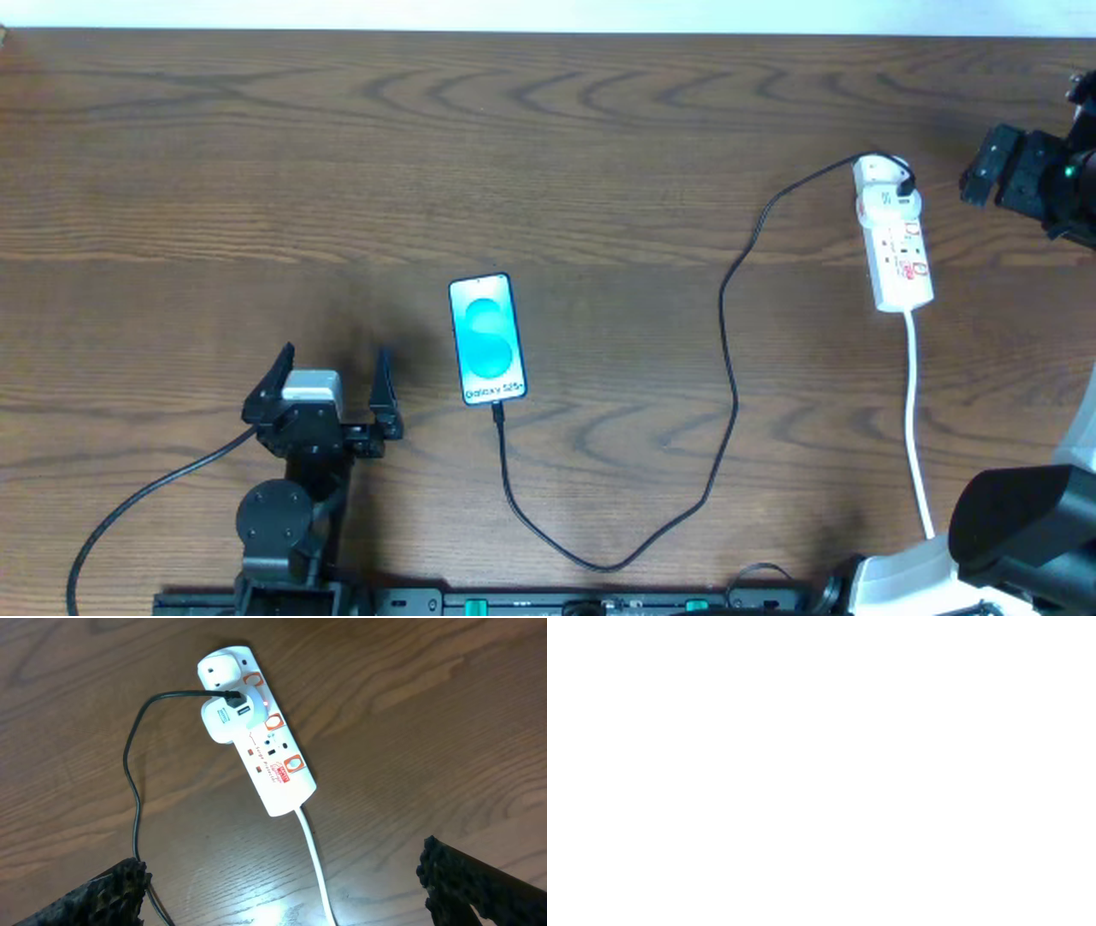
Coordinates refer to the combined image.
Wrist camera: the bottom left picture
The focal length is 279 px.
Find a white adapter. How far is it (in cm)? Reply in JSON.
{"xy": [221, 722], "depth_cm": 29.2}
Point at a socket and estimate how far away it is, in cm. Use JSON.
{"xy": [261, 746], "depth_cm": 32.2}
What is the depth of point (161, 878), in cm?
36.4
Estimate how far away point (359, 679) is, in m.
0.337
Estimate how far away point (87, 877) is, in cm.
37.3
